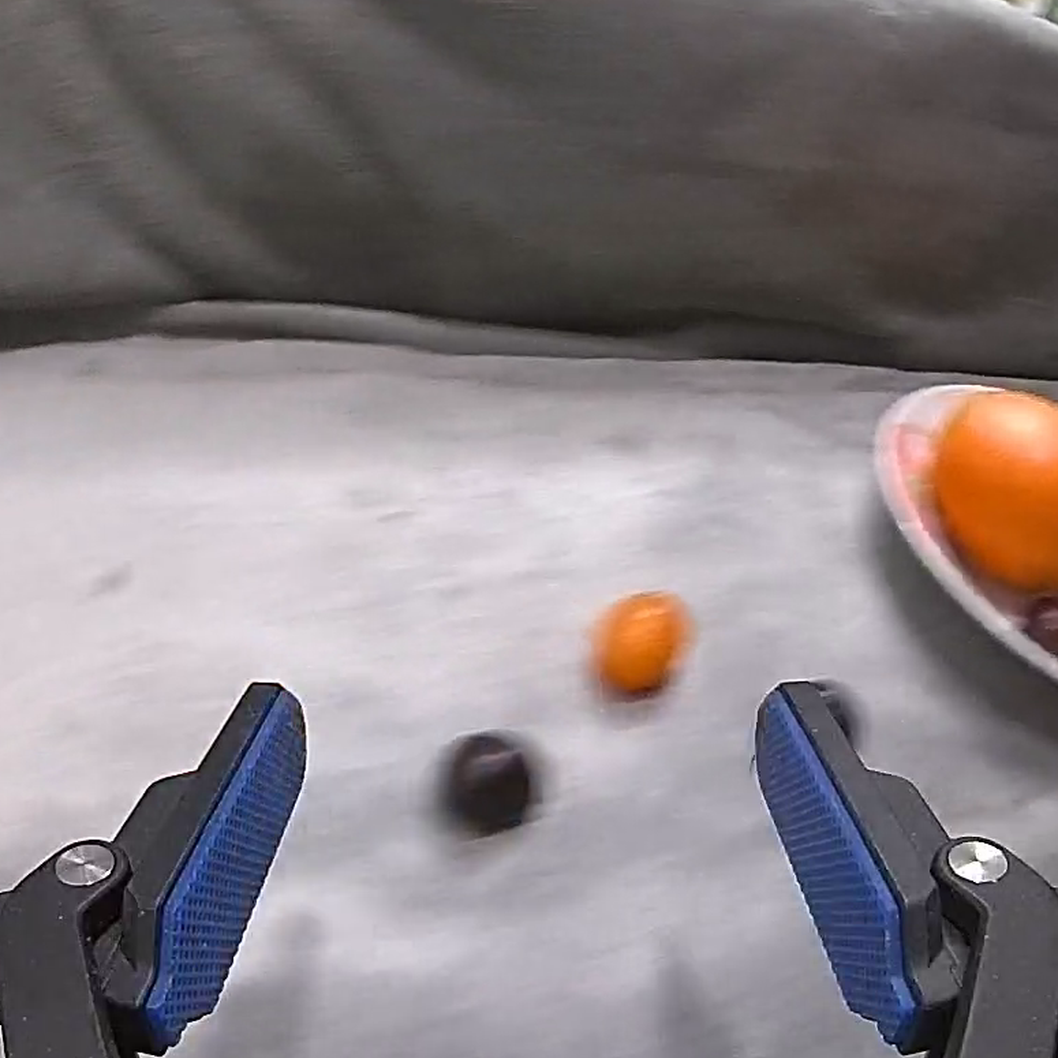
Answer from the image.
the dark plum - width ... 2.4 centimetres
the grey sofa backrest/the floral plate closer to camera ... The floral plate
